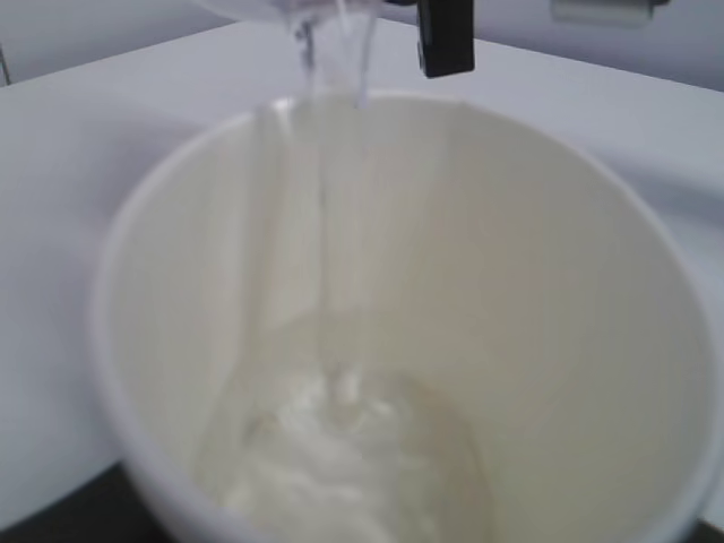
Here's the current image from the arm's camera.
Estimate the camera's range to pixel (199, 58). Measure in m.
~0.48 m

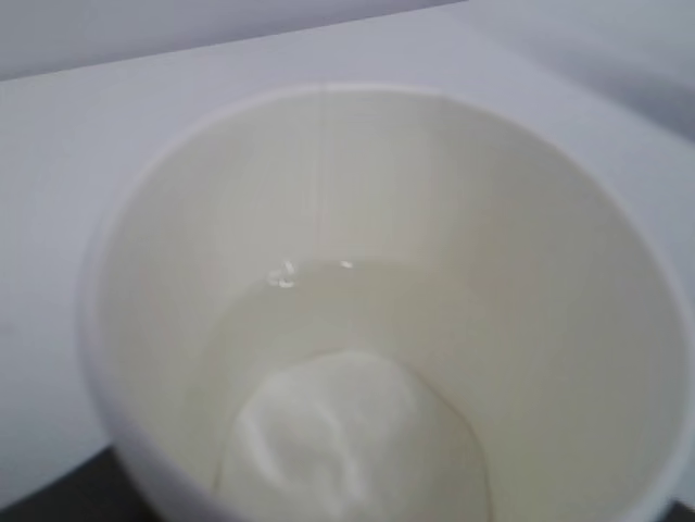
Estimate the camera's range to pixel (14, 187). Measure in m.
~0.21 m

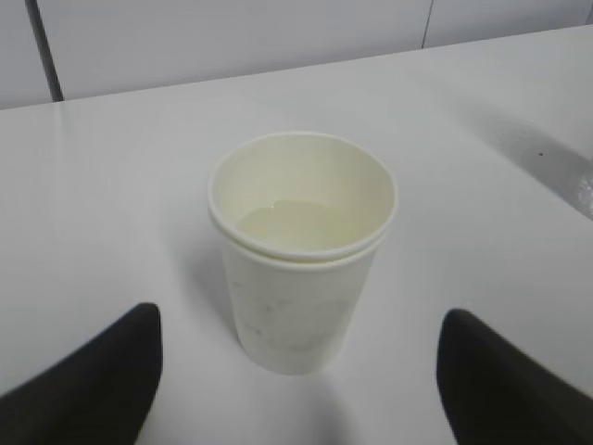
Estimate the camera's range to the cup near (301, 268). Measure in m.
~0.15 m

